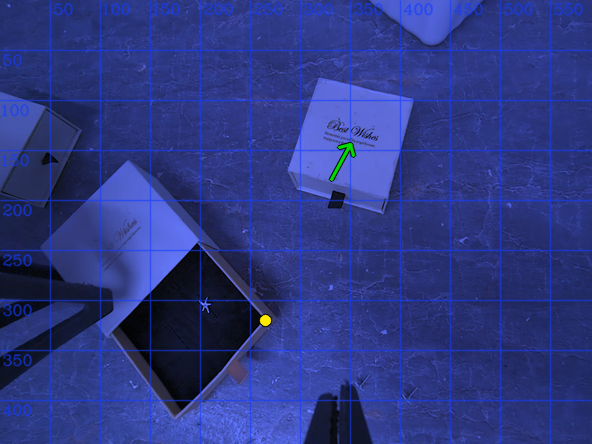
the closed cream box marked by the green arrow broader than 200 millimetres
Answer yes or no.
No

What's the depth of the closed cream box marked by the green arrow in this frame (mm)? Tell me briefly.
The closed cream box marked by the green arrow sits about 235 millimetres away.

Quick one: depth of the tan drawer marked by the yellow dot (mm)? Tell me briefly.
233 millimetres from the camera.

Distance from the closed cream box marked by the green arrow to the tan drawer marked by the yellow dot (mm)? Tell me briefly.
146 millimetres

